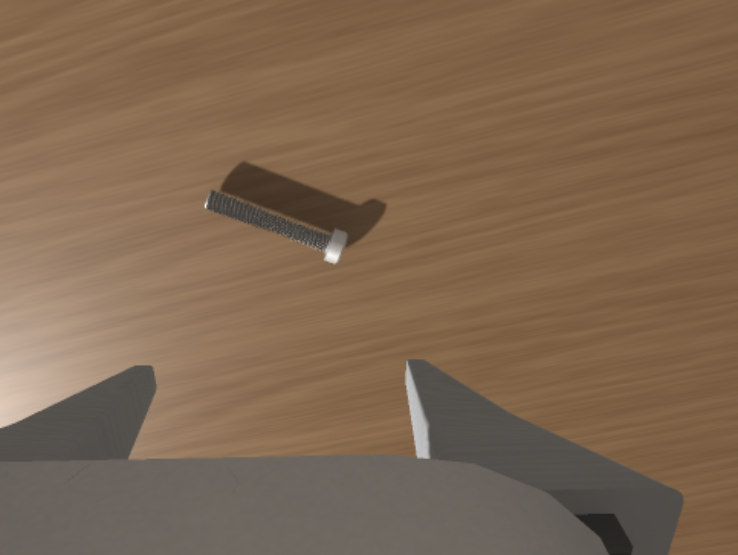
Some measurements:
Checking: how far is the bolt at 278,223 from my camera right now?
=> 203 mm.
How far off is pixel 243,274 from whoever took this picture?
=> 219 mm.
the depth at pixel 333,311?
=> 225 mm.
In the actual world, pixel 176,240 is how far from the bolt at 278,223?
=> 43 mm.
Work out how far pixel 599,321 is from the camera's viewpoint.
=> 230 mm.
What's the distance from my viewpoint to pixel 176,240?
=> 213 mm.
